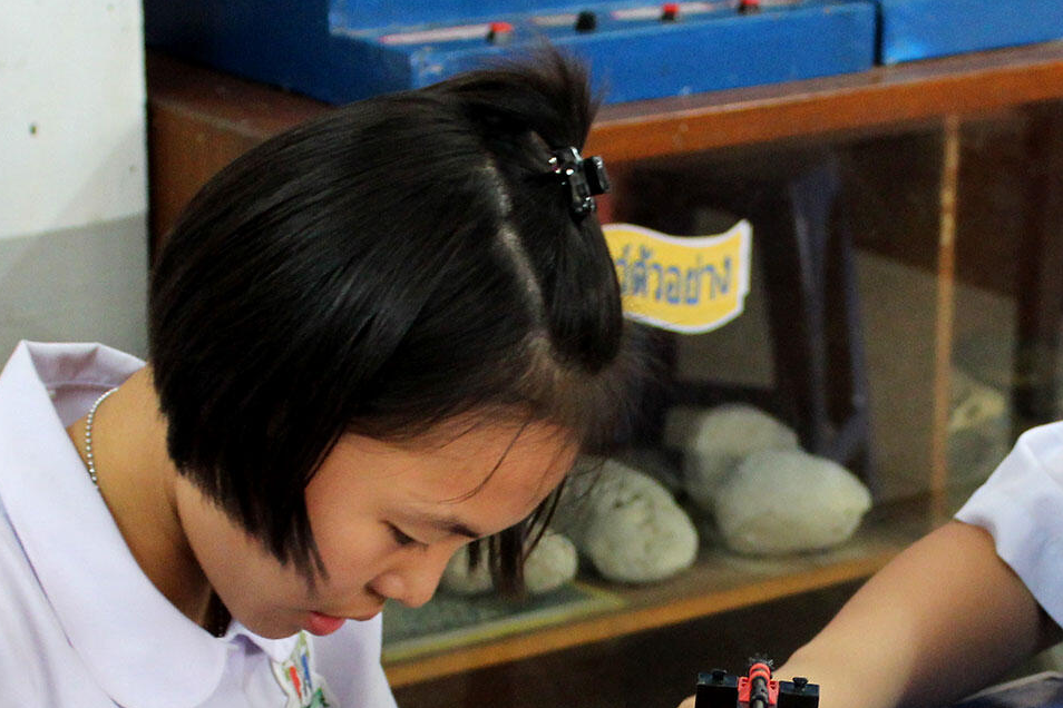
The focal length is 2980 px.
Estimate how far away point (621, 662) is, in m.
2.17
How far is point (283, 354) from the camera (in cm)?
117.7
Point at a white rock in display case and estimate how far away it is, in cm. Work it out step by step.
Position in the image: (789, 504)
Edge pixels: (713, 509), (873, 499)
Size in pixels = √((873 − 713)² + (509 − 499)²) = 160 px
Physical size ≈ 11.9 cm
Depth = focal length × physical size / size in pixels = 2980 × 11.9 / 160 = 221.6 cm
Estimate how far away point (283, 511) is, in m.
1.21
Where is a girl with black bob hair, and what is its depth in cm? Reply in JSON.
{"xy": [267, 577], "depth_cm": 127.0}
